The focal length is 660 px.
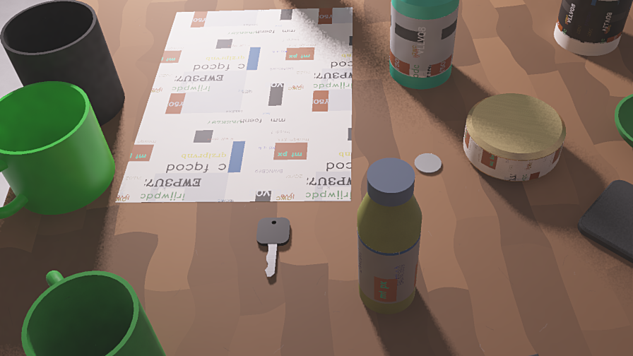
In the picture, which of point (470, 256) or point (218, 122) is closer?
point (470, 256)

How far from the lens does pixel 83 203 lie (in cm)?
58.2

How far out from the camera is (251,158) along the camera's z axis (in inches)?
24.08

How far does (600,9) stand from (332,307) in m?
0.401

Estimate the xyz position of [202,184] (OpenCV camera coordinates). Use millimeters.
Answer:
(-103, 6, 593)

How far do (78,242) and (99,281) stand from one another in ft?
0.494

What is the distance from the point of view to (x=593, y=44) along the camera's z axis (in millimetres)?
673

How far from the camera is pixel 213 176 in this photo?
59.9 cm

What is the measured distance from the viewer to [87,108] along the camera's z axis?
0.556 m

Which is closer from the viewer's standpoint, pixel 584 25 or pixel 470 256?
pixel 470 256

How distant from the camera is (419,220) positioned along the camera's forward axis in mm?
432

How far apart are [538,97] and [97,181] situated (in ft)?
1.398

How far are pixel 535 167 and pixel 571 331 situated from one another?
0.145 metres

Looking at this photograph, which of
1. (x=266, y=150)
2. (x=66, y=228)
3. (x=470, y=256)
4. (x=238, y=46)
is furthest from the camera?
(x=238, y=46)

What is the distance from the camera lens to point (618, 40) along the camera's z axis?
2.240 ft

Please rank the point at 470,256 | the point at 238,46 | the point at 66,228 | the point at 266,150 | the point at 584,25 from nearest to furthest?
1. the point at 470,256
2. the point at 66,228
3. the point at 266,150
4. the point at 584,25
5. the point at 238,46

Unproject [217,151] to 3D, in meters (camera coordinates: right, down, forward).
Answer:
(-0.094, -0.025, 0.621)

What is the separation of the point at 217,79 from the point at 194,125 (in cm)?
7.2

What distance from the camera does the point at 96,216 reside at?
22.65 inches

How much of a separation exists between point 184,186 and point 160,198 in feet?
0.078

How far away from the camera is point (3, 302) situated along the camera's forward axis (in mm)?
521

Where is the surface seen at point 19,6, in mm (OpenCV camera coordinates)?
(-950, -548, 2095)
